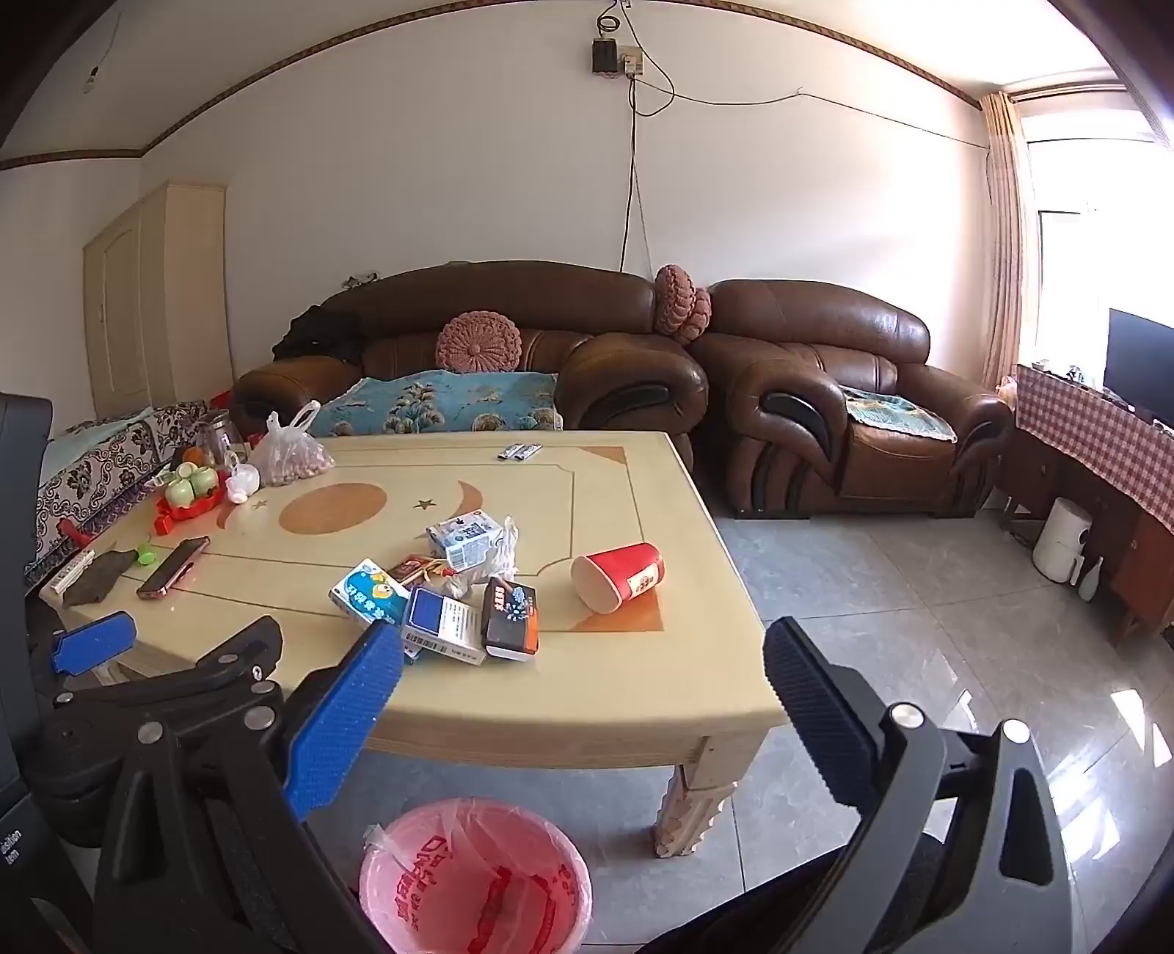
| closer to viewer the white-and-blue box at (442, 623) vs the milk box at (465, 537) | white-and-blue box |
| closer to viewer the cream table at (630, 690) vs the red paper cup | cream table |
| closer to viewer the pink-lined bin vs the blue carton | blue carton |
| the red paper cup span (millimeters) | 103 |
